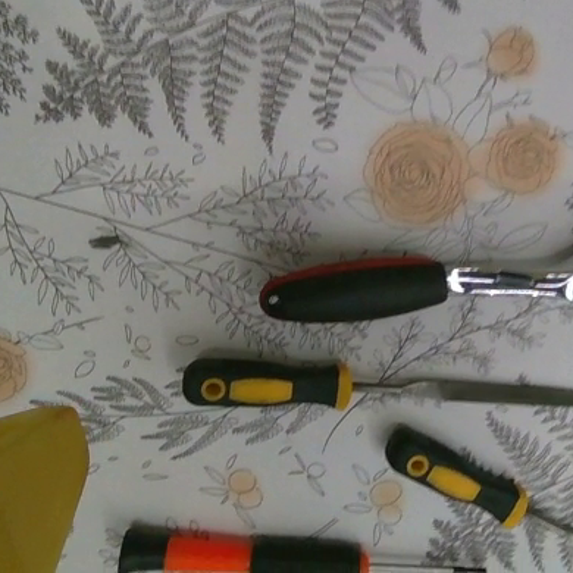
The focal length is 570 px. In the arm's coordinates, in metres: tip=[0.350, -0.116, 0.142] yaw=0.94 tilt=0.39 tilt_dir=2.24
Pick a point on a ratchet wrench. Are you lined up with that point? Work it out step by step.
Ratchet wrench: pixel (451, 284)
Going straight down, the gripper lands at: (335, 297)
Gap right in the picture ≈ 0.046 m
Gap up in the picture ≈ -0.001 m
Picture right, in the arm's axes = (cos(yaw), sin(yaw)) = (cos(0.94), sin(0.94)) = (0.590, 0.808)
Picture up, in the arm's axes = (-sin(yaw), cos(yaw)) = (-0.808, 0.590)
Move = gap right × picture right + gap up × picture up = 0.046 × (0.590, 0.808) + (-0.001) × (-0.808, 0.590) = (0.028, 0.037) m
Goal = tip + move = (0.350, -0.116) + (0.028, 0.037) = (0.378, -0.079) m
Length of the move = √(0.028² + 0.037²) = 0.046 m
Lined up (within 0.02 m)? 0.046 ≥ 0.02, so no
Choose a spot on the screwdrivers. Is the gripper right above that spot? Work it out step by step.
Screwdrivers: pixel (328, 385)
Going straight down, the gripper lands at: (335, 297)
Gap right in the picture ≈ -0.003 m
Gap up in the picture ≈ -0.035 m
Picture right, in the arm's axes = (cos(yaw), sin(yaw)) = (cos(0.94), sin(0.94)) = (0.590, 0.808)
Picture up, in the arm's axes = (-sin(yaw), cos(yaw)) = (-0.808, 0.590)
Move = gap right × picture right + gap up × picture up = -0.003 × (0.590, 0.808) + (-0.035) × (-0.808, 0.590) = (0.027, -0.023) m
Goal = tip + move = (0.350, -0.116) + (0.027, -0.023) = (0.377, -0.139) m
Length of the move = √(0.027² + (-0.023)²) = 0.035 m
Lined up (within 0.02 m)? 0.035 ≥ 0.02, so no
